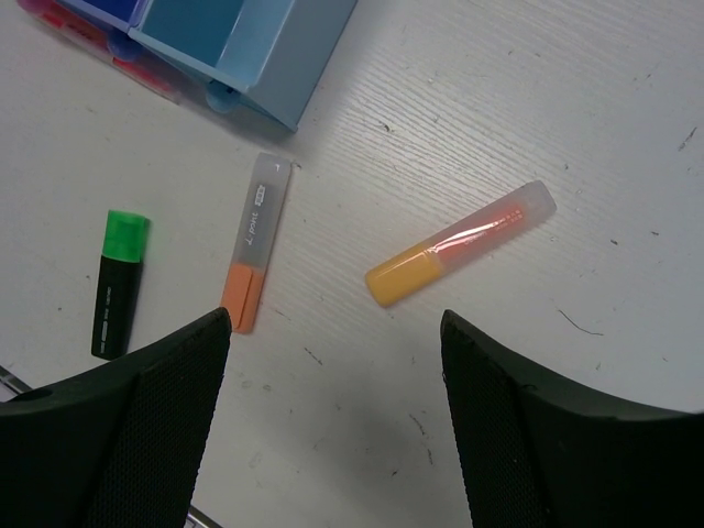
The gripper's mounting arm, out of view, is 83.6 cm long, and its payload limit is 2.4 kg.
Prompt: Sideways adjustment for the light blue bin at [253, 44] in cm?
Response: left by 6.0

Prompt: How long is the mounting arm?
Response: 83.6 cm

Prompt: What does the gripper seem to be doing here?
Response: It seems to be picking up markers from a white surface, perhaps to put them in the bins.

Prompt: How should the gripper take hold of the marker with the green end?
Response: Grip it across the middle of its body.

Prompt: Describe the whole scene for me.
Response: Three markers lie spread out on a scuffed white surface, with coloured bins at the upper left. Two dark gripper fingers reach in from the bottom of the view.

